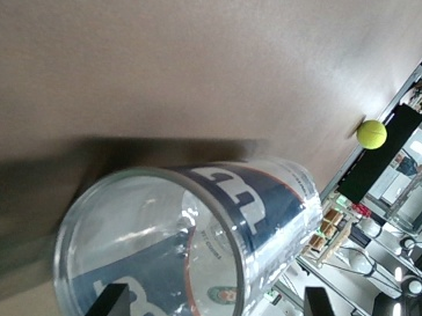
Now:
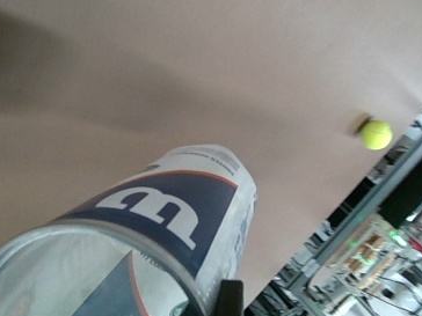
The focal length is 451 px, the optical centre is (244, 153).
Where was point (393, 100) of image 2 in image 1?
[383, 98]
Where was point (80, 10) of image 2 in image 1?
[249, 119]
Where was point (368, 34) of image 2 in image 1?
[396, 52]
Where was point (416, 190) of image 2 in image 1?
[372, 165]
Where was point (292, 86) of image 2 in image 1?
[339, 116]
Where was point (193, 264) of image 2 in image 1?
moved
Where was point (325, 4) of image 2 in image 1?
[388, 39]
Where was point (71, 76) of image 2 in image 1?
hidden
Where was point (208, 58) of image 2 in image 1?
[306, 119]
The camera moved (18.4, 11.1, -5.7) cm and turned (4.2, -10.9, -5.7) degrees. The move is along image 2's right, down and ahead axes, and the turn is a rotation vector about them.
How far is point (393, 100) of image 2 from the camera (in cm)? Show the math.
Same point in image 1: (383, 98)
Lens distortion: small
Corrected for the turn = (383, 98) rotated by (-4.2, 10.9, 5.7) degrees = (487, 148)
Disparity in x = 487 − 393 = 94 px
Pixels from centre = 487 − 244 = 243 px
Depth = (focal length × move right − pixels from centre × move ahead) ÷ disparity = (451 × 18.4 − 243 × (-5.7)) ÷ 94 = (8298.4 − (-1385.1)) ÷ 94 = 9683.5 ÷ 94 = 103.0 cm
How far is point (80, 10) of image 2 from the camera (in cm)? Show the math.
Same point in image 1: (249, 119)
Lens distortion: small
Corrected for the turn = (249, 119) rotated by (-4.2, 10.9, 5.7) degrees = (338, 157)
Disparity in x = 338 − 80 = 258 px
Pixels from centre = 338 − 244 = 94 px
Depth = (focal length × move right − pixels from centre × move ahead) ÷ disparity = (451 × 18.4 − 94 × (-5.7)) ÷ 258 = (8298.4 − (-535.8)) ÷ 258 = 8834.2 ÷ 258 = 34.2 cm
